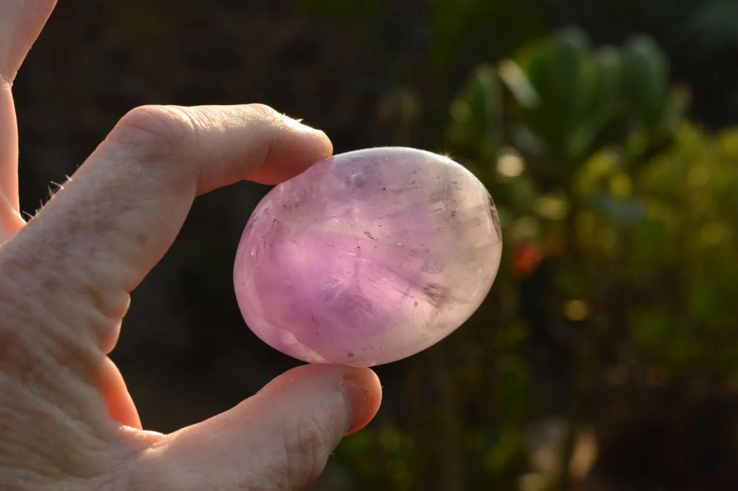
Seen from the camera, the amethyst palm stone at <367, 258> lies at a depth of 247 millimeters.
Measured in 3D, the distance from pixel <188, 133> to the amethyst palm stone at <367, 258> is 47 millimeters.
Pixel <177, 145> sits 228 millimeters from the camera.
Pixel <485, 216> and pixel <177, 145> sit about 71 millimeters from each other.
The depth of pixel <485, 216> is 255 millimeters.
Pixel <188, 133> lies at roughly 229 millimeters from the camera.
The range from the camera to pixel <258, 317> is 253 millimeters.
